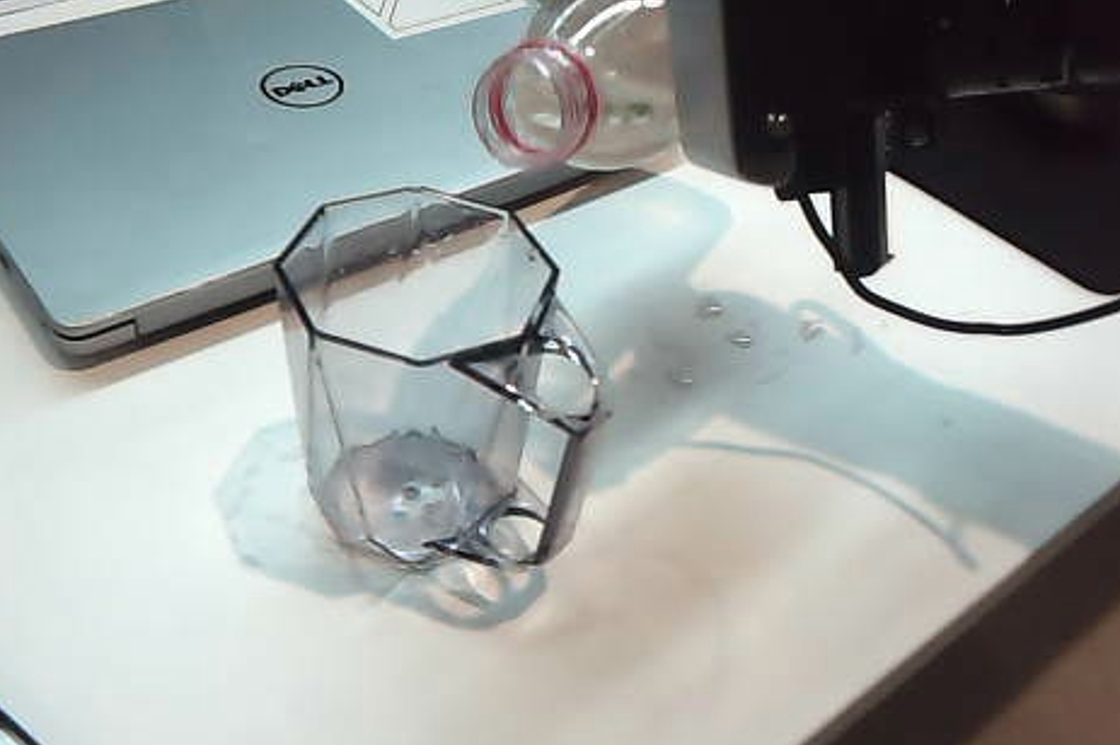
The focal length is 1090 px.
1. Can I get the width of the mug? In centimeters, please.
8.7 cm
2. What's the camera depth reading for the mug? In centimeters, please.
29.3 cm
